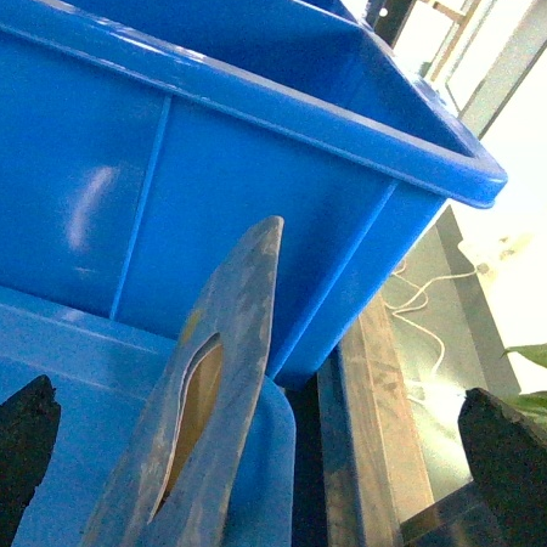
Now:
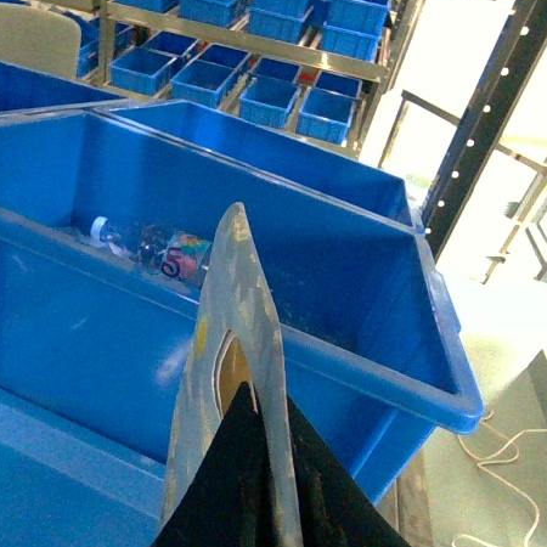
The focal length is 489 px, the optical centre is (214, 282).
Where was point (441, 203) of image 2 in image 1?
[384, 13]
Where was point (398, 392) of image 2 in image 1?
[402, 153]
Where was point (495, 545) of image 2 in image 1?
[408, 381]
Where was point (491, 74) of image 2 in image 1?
out of view
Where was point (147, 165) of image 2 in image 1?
out of view
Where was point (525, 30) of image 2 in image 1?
out of view
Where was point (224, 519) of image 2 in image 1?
on the gripper
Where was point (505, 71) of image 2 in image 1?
out of view
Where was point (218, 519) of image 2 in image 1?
on the gripper
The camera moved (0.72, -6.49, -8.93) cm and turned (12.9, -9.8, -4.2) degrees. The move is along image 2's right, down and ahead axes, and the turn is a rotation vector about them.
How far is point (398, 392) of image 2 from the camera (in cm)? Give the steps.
In image 1: (402, 153)
Lens distortion: small
Without the rotation = (402, 153) rotated by (-12.9, 9.8, 4.2) degrees = (504, 278)
Disparity in y = 278 - 392 = -114 px
Pixels from centre = 278 - 282 = -4 px
Depth = (focal length × move down - pixels from centre × move ahead) / disparity = (489 × (-6.49) - (-4) × (-8.93)) / (-114) = (-3173.61 - 35.72) / (-114) = -3209.33 / (-114) = 28.2 cm
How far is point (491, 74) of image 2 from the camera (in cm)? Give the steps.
In image 1: out of view, so can't triangulate
Depth ≈ 64.2 cm
